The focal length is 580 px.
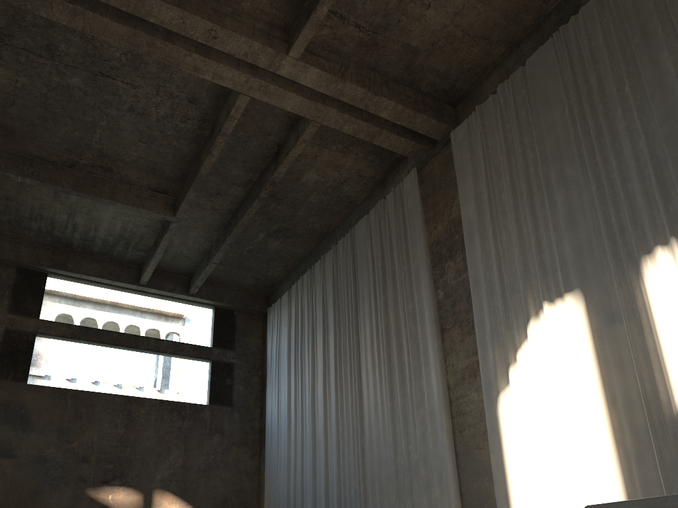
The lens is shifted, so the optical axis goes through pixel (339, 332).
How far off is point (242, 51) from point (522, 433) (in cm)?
741

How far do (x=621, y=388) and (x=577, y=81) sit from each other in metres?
4.66

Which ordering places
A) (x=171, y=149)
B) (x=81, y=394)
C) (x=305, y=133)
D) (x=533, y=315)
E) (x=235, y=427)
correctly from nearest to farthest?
(x=533, y=315)
(x=305, y=133)
(x=171, y=149)
(x=81, y=394)
(x=235, y=427)

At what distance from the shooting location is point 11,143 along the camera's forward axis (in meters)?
12.0

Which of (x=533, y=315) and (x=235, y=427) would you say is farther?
(x=235, y=427)

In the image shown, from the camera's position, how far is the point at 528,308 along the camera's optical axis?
8.57 metres

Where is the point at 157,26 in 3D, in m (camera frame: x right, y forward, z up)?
(-2.89, 9.26, 4.87)

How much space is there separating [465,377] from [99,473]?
9.90 metres

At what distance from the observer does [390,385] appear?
37.4ft

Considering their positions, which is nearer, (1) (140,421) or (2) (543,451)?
(2) (543,451)

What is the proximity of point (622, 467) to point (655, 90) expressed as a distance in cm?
474

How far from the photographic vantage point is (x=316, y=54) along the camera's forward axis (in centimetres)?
992

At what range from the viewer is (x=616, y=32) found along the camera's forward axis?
808cm

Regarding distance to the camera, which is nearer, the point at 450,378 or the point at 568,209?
the point at 568,209

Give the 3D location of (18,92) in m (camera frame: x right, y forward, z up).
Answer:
(-5.94, 10.78, 4.45)

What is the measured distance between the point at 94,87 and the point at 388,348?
7.39 meters

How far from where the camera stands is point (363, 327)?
12.7 meters

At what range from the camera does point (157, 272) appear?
17058 millimetres

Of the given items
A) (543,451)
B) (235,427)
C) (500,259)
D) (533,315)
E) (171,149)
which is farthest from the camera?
(235,427)

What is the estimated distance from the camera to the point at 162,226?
14.8 metres

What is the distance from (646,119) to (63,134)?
1056 cm

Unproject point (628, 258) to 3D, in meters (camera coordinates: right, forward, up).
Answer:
(3.62, 7.28, 0.92)

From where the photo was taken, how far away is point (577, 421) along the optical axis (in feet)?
24.8
